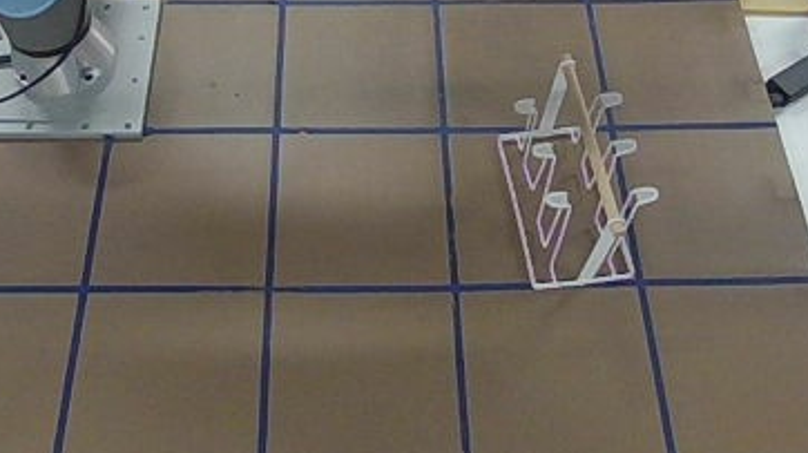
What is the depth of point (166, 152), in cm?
116.1
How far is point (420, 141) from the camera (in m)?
1.166
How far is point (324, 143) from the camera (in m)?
1.171
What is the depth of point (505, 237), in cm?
109.3
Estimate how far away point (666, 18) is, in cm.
127.3
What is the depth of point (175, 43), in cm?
126.0
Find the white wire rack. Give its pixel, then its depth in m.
(574, 215), 1.110 m
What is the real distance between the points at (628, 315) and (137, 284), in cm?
62.7
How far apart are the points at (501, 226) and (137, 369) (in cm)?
50.1
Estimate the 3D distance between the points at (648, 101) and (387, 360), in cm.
54.4
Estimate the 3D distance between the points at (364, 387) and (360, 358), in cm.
3.6
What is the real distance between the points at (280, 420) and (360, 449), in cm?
10.1
